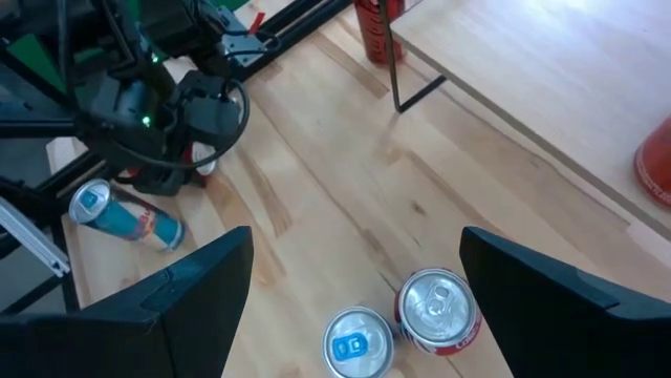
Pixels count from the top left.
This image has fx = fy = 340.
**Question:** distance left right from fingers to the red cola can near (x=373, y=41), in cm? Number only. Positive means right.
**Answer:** +4.3

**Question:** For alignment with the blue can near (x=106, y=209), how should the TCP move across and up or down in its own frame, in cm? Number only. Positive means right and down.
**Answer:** [-25.9, +9.6]

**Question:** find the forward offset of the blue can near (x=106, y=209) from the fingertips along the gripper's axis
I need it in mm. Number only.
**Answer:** 241

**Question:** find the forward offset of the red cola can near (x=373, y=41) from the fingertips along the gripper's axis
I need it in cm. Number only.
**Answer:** 42.6

